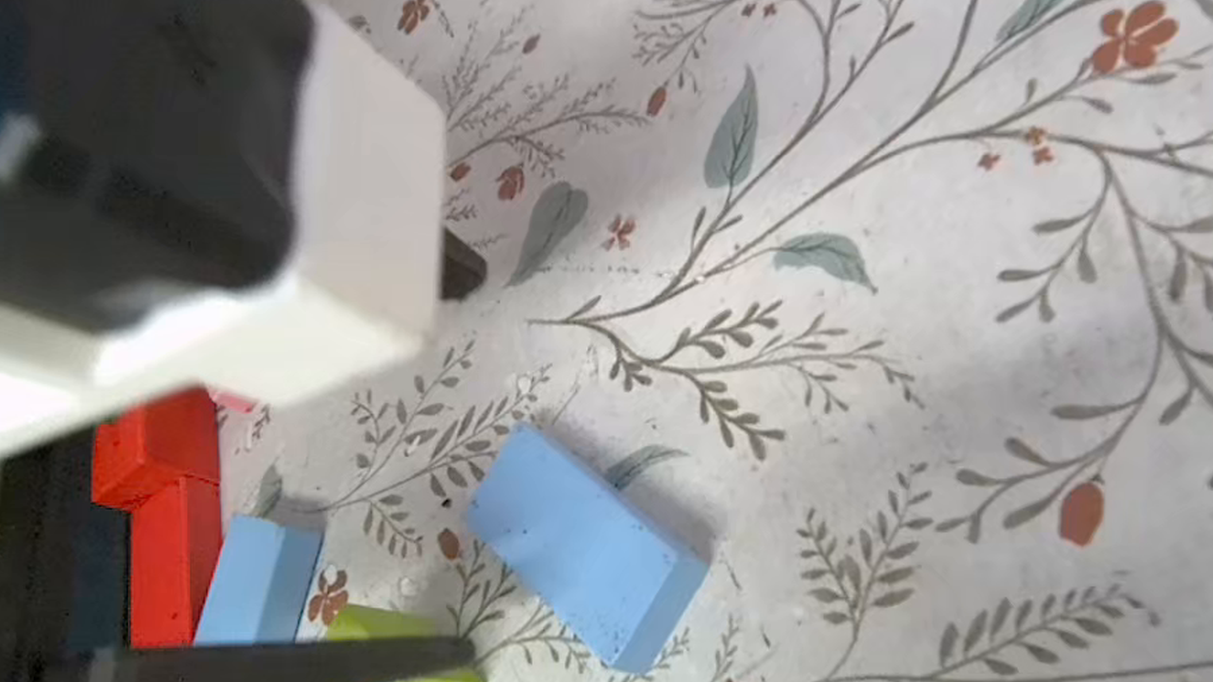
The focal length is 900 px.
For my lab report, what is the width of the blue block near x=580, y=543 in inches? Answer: Approx. 1.1 inches.
